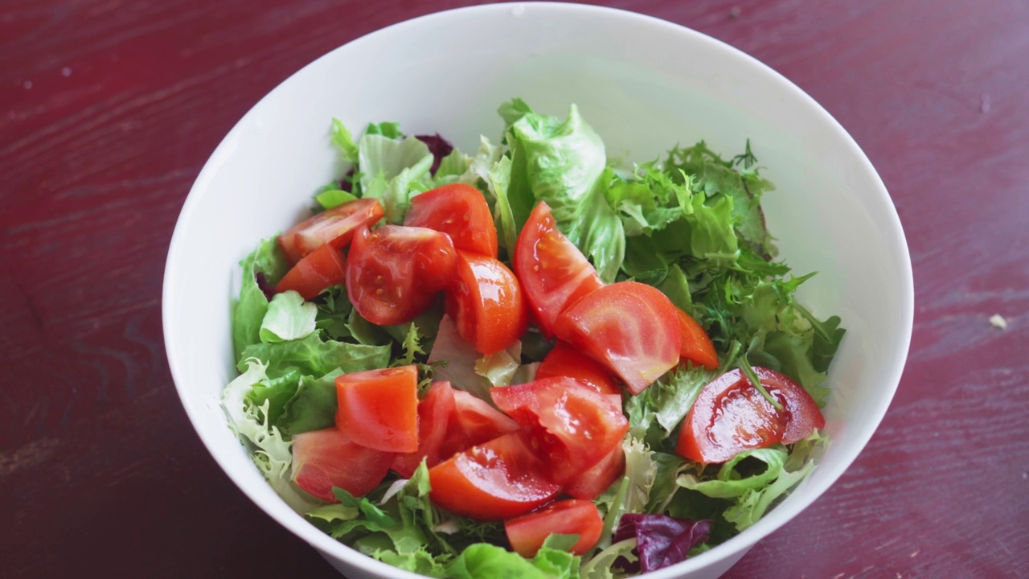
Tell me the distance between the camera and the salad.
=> 16.7 in
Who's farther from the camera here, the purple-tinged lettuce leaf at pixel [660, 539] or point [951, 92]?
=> point [951, 92]
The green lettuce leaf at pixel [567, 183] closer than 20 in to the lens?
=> yes
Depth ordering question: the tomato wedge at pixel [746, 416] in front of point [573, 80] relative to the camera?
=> yes
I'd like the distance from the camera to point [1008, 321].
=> 18.8 in
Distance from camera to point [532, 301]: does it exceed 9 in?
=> yes
